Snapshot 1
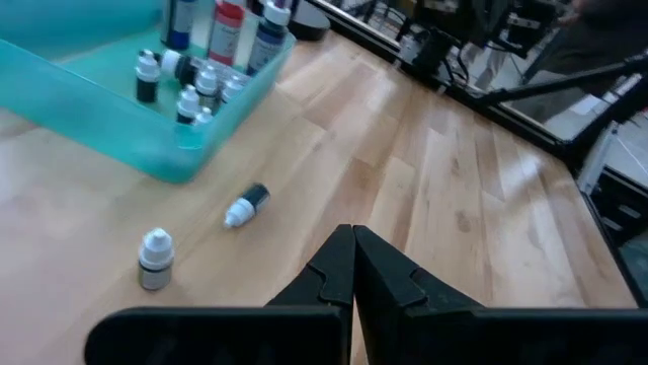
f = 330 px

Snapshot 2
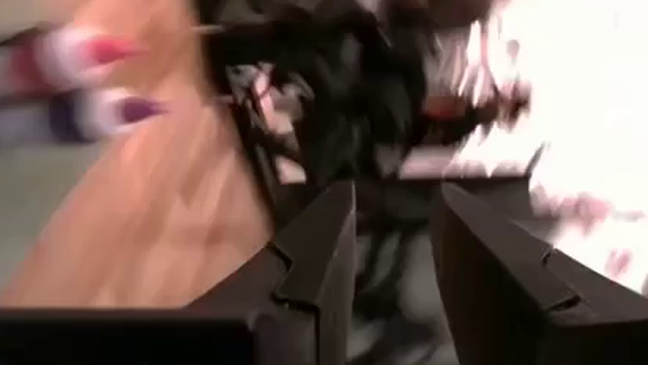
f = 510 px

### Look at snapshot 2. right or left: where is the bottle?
Left

